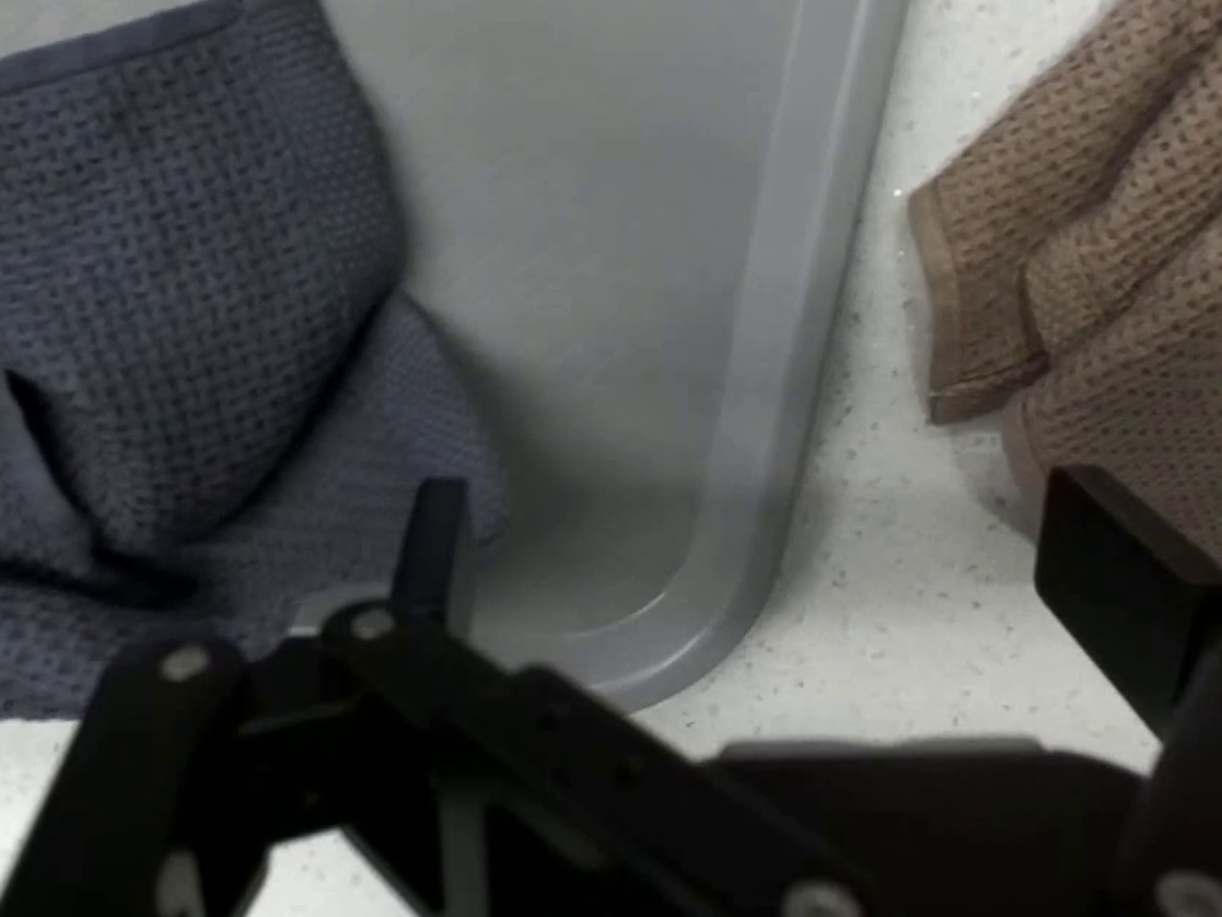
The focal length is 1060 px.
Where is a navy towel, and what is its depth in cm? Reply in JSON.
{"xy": [141, 202], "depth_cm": 23.0}
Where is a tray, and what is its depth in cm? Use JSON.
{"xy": [621, 175], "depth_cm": 26.4}
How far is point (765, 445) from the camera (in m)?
0.279
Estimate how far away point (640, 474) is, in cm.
29.4
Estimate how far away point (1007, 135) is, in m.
0.259
